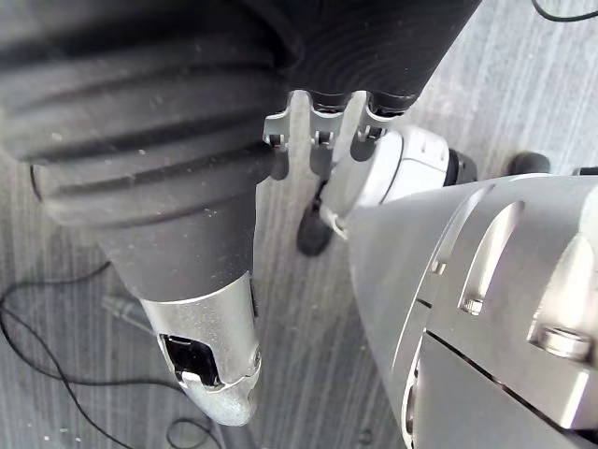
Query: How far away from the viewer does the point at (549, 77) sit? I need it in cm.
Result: 51.2 cm
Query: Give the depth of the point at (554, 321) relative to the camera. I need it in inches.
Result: 3.4 in
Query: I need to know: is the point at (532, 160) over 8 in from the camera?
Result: yes
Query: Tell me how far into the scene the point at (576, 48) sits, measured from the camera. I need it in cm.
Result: 49.8 cm
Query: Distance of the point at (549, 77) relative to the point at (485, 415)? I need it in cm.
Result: 68.2 cm
